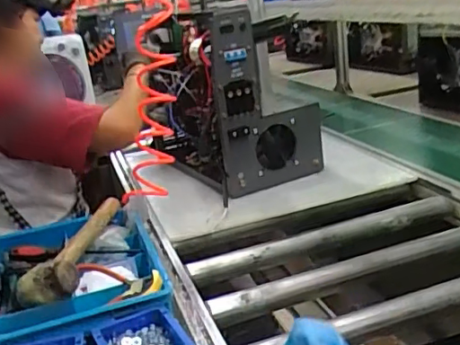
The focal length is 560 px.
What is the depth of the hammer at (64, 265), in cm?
93.9
